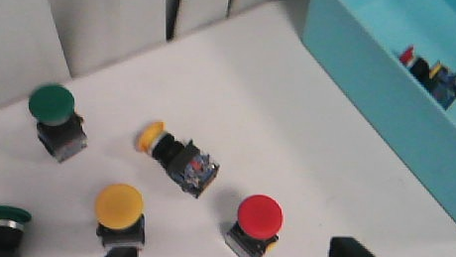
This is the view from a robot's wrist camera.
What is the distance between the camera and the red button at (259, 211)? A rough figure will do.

Roughly 40 centimetres from the viewpoint.

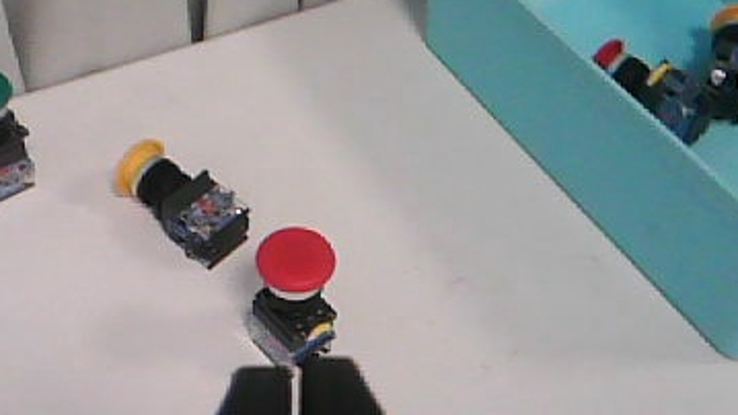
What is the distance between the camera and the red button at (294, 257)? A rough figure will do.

Roughly 47 centimetres from the viewpoint.

